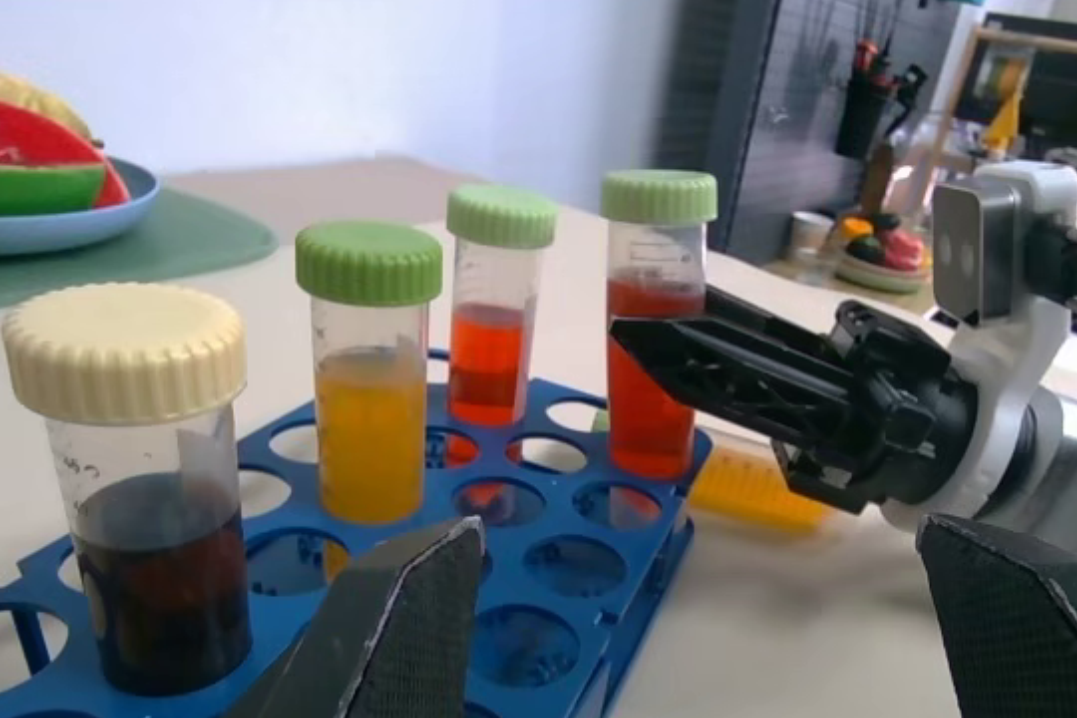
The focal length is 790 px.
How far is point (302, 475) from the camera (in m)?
0.224
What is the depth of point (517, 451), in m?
0.267
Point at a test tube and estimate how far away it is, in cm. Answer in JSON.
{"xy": [132, 367], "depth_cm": 11.8}
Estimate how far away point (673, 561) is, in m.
0.283
